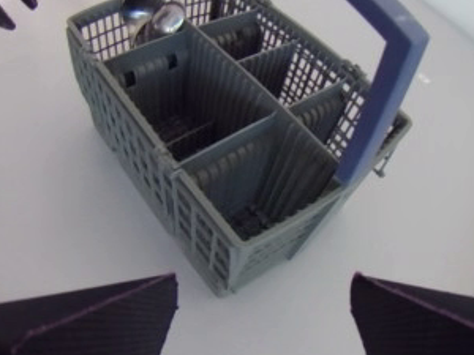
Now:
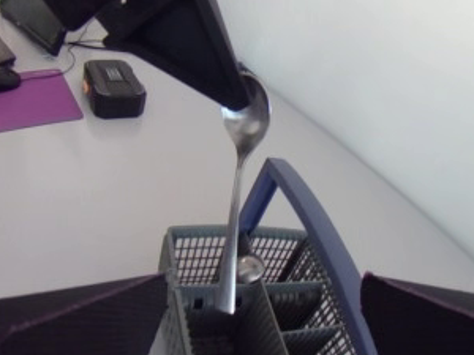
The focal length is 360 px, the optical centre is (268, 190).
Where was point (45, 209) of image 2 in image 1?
[44, 21]
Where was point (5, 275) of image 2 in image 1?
[5, 78]
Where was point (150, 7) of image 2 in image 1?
out of view
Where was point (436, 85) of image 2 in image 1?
out of view
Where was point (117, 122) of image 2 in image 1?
out of view
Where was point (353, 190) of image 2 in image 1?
out of view
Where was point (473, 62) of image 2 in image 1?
out of view
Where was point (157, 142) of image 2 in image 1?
out of view
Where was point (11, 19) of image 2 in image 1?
out of view
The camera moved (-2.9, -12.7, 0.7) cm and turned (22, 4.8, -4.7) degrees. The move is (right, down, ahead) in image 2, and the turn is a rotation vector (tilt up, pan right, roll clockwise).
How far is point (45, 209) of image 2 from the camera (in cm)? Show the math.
Same point in image 1: (44, 21)
Lens distortion: too large to triangulate
Depth by eye: about 41.3 cm
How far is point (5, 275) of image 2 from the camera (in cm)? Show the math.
Same point in image 1: (5, 78)
Lens distortion: too large to triangulate
Depth by eye: about 31.9 cm
